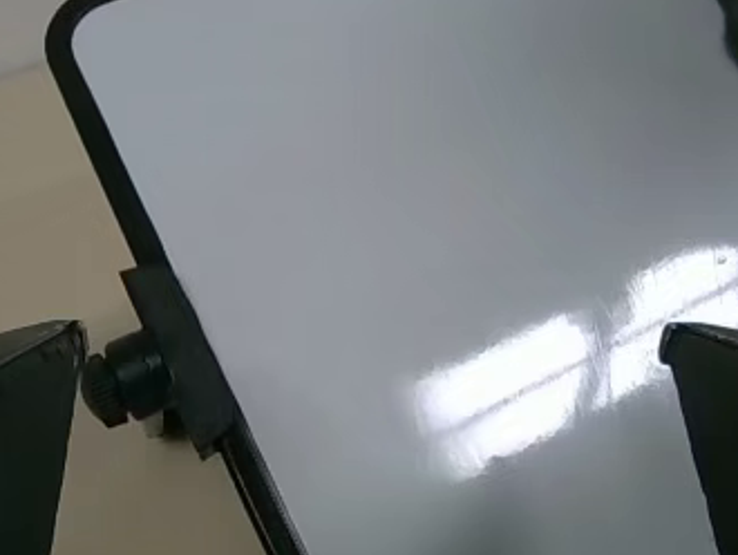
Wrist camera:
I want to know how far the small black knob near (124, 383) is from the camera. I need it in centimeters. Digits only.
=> 13.7
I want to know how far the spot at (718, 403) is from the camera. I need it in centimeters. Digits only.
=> 9.9
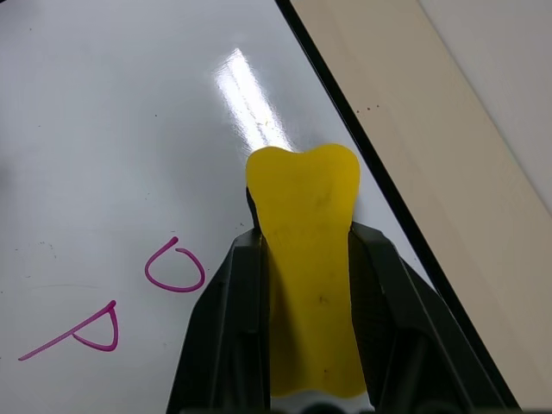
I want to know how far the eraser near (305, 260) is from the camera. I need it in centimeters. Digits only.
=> 9.1
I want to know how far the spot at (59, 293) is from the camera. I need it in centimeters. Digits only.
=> 12.1
